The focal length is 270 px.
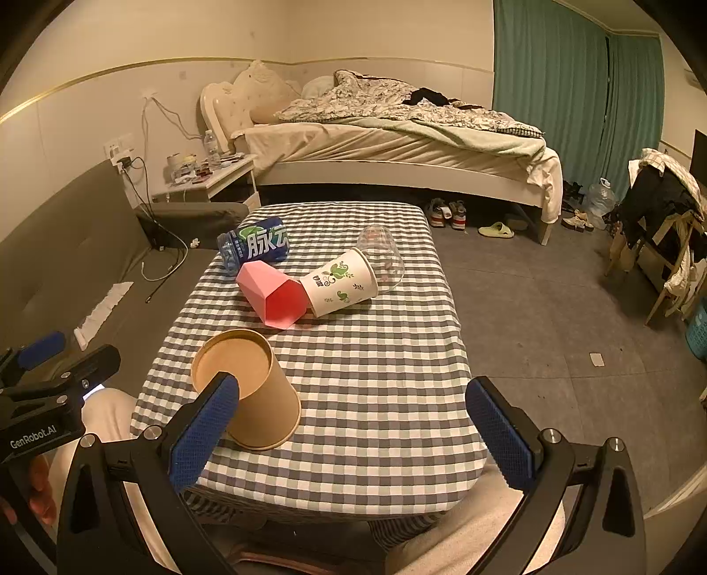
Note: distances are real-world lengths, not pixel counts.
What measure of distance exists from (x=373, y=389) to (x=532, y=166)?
1.50 m

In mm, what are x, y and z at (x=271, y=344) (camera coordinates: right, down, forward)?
(-98, 57, 315)

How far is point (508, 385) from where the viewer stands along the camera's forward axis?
30.99 inches

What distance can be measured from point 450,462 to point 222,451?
21.7 centimetres

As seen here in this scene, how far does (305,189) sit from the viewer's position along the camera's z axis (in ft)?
5.58

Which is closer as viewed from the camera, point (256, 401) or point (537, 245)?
point (256, 401)

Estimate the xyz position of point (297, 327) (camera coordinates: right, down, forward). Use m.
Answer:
(-0.070, 0.038, 0.334)

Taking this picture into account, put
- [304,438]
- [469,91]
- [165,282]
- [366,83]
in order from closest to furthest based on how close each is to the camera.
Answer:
[304,438] → [165,282] → [366,83] → [469,91]

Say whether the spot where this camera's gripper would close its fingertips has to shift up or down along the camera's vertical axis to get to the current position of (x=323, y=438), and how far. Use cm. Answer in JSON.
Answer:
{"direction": "down", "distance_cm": 9.6}

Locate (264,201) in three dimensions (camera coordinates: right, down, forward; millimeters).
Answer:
(-583, -633, 1655)

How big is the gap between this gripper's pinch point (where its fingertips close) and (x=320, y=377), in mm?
165

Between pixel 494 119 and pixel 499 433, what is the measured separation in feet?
5.48

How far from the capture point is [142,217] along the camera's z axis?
2.717ft

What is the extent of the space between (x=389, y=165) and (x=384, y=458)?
4.552 ft

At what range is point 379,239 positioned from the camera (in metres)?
0.38

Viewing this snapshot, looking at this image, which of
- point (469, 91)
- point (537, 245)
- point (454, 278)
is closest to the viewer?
point (454, 278)

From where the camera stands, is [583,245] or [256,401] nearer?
[256,401]

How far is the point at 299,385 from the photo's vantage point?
275mm

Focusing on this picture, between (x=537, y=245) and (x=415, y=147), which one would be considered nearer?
(x=415, y=147)

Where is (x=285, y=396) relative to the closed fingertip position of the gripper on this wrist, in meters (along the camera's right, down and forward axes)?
(-0.060, 0.049, 0.090)

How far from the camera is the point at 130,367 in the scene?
50.2cm

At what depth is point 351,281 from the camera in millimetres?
318

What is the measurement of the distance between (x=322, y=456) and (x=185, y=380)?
0.611 feet

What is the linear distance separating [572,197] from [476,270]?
221.8 cm

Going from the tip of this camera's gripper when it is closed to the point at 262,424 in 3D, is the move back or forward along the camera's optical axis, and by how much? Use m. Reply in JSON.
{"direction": "forward", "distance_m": 0.070}

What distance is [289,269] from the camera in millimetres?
421

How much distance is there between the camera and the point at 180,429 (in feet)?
0.21
